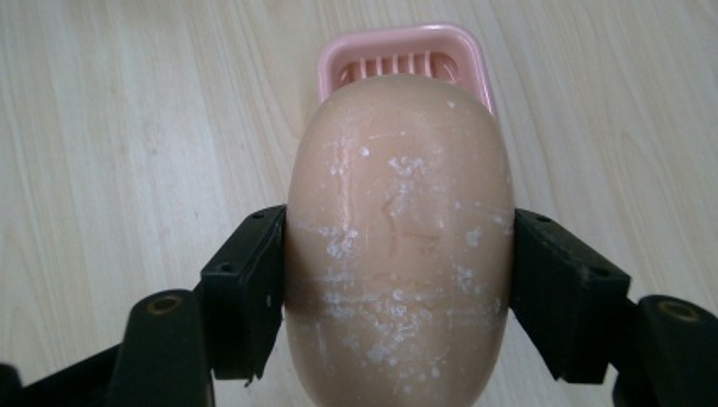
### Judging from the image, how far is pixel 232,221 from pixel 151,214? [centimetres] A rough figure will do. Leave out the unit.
5

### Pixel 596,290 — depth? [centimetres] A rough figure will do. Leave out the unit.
6

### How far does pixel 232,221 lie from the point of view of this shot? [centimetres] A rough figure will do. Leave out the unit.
21

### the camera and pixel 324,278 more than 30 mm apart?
Yep.

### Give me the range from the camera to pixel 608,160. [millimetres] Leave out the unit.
214

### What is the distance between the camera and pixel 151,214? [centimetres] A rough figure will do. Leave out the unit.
21

